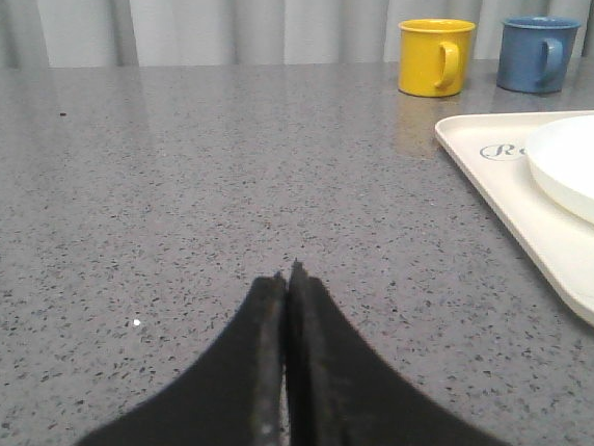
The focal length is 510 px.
Tell me if the spot at (287, 147) is nearer to the camera than 200 mm.
No.

quick check: the spot at (172, 299) or the spot at (489, 26) closer to cam? Tell me briefly.
The spot at (172, 299) is nearer.

Please compare the spot at (76, 347) and the spot at (6, 252) and say which is nearer to the camera. Tell me briefly.
That would be the spot at (76, 347).

The spot at (435, 168) is how far from the spot at (489, 26)? Tell me briefly.
Around 416 mm, point to point.

camera to the spot at (435, 168) distance pls
Tell me briefly.
Maybe 370 mm.

How far does the spot at (442, 396) lie from the point of view of this shot? Tell me briefly.
189 mm or so.

